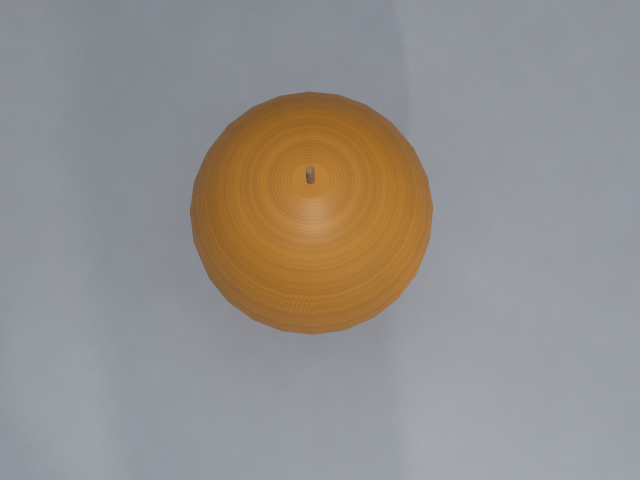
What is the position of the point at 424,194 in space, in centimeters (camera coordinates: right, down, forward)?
(3.2, -1.4, 41.5)

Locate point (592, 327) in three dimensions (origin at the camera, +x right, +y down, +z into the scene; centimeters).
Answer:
(9.3, 3.0, 45.6)

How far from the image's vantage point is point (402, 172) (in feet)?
1.335

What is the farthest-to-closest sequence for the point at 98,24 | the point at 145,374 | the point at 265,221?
the point at 98,24 → the point at 145,374 → the point at 265,221

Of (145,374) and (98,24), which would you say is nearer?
(145,374)

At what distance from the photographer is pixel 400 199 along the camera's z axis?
0.404m

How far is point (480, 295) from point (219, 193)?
107 mm

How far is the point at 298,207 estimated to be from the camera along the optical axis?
394 mm

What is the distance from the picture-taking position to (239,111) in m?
0.477

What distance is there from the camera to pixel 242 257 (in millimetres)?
401

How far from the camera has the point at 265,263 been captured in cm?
39.8

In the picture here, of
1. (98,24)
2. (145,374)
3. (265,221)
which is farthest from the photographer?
(98,24)

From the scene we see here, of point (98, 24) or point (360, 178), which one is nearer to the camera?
point (360, 178)

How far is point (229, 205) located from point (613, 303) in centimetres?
14.3

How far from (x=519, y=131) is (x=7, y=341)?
0.192 metres

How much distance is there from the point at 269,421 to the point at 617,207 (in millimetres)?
141

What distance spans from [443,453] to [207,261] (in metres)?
0.104

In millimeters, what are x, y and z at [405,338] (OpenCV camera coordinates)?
(29, 33, 456)

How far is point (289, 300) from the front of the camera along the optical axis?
1.323ft

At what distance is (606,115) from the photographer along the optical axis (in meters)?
0.476

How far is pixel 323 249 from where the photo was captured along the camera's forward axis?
15.54 inches

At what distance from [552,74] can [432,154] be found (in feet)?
0.174

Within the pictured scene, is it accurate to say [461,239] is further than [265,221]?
Yes
